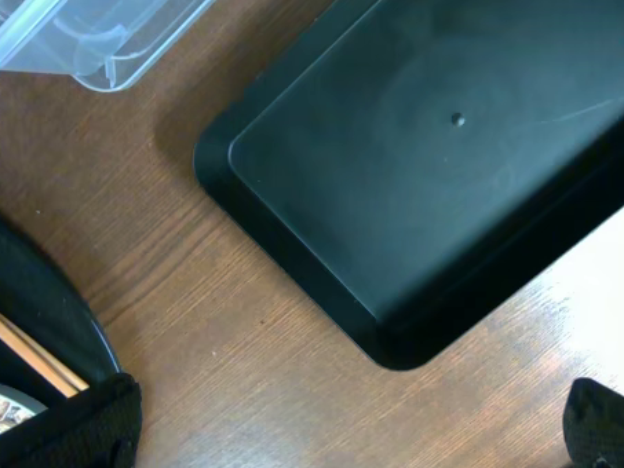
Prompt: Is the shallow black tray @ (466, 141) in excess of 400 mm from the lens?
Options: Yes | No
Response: No

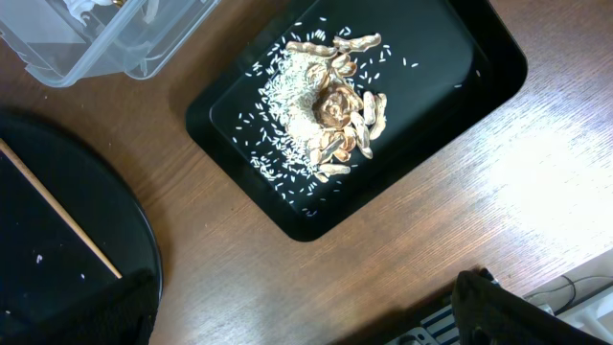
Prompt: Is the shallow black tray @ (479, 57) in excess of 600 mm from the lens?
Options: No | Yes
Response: No

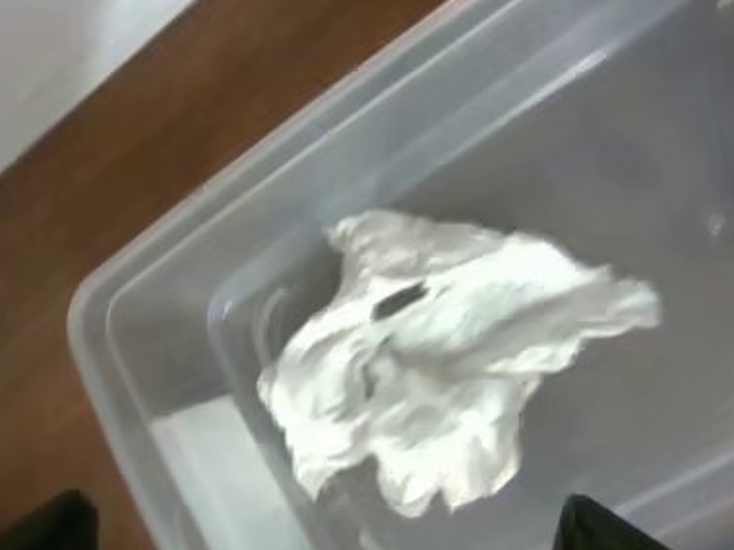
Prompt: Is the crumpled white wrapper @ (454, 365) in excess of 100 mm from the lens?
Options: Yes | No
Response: Yes

